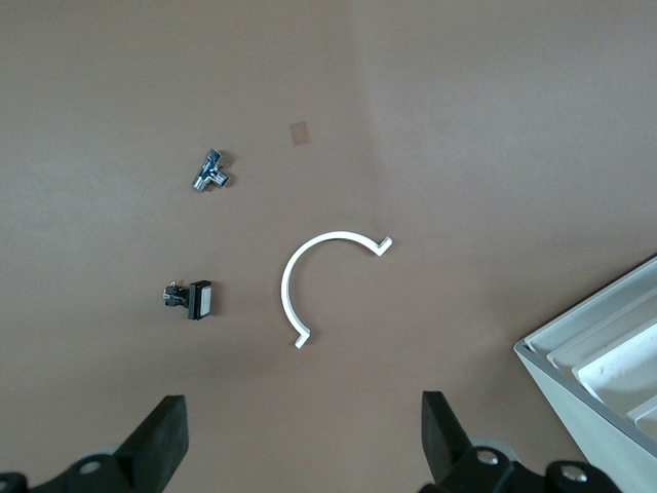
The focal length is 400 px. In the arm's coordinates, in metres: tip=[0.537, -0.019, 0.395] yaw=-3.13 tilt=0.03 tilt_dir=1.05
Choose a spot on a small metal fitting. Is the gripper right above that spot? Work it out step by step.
Small metal fitting: pixel (210, 172)
Going straight down, the gripper lands at: (329, 261)
Offset right in the picture ≈ -0.158 m
Offset up in the picture ≈ 0.128 m
Picture right, in the arm's axes = (cos(yaw), sin(yaw)) = (cos(-3.13), sin(-3.13)) = (-1.000, -0.012)
Picture up, in the arm's axes = (-sin(yaw), cos(yaw)) = (0.012, -1.000)
Move = offset right · picture right + offset up · picture up = -0.158 · (-1.000, -0.012) + 0.128 · (0.012, -1.000) = (0.160, -0.126) m
New position = tip + move = (0.537, -0.019) + (0.160, -0.126) = (0.697, -0.145) m
Distance to move = √(0.160² + (-0.126)²) = 0.204 m
Lined up (within 0.02 m)? 0.204 ≥ 0.02, so no
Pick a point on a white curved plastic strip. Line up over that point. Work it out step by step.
White curved plastic strip: pixel (380, 249)
Going straight down, the gripper lands at: (329, 261)
Offset right in the picture ≈ 0.070 m
Offset up in the picture ≈ 0.019 m
Picture right, in the arm's axes = (cos(yaw), sin(yaw)) = (cos(-3.13), sin(-3.13)) = (-1.000, -0.012)
Picture up, in the arm's axes = (-sin(yaw), cos(yaw)) = (0.012, -1.000)
Move = offset right · picture right + offset up · picture up = 0.070 · (-1.000, -0.012) + 0.019 · (0.012, -1.000) = (-0.070, -0.020) m
New position = tip + move = (0.537, -0.019) + (-0.070, -0.020) = (0.467, -0.039) m
Distance to move = √((-0.070)² + (-0.020)²) = 0.073 m
Lined up before moving (within 0.02 m)? 0.073 ≥ 0.02, so no
